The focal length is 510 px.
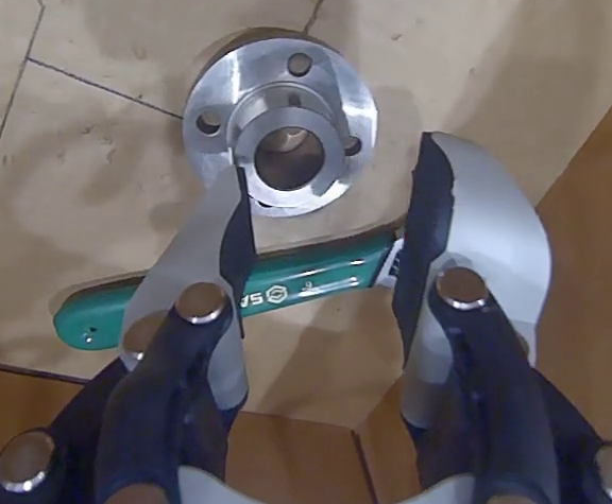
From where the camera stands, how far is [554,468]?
6.7 cm

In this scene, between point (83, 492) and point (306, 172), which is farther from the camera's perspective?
point (306, 172)

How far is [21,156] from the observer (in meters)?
0.145

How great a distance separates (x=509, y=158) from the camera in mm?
178

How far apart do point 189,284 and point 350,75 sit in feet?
0.246

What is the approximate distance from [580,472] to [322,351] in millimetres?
149

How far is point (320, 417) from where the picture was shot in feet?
0.791

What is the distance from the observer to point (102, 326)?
17.2 cm

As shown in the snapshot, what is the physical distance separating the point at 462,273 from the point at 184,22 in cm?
9.8

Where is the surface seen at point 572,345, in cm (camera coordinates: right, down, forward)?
(8.7, 3.2, 16.8)

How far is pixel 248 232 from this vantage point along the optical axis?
118mm

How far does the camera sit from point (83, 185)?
0.154m

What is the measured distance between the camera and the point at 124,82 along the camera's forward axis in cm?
13.8

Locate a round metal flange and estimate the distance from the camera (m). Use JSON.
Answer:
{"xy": [277, 136], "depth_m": 0.144}

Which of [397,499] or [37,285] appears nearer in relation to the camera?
[37,285]

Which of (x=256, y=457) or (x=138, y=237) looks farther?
(x=256, y=457)

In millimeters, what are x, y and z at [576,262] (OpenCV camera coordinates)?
(93, 4, 173)

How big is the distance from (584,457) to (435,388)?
0.94 inches
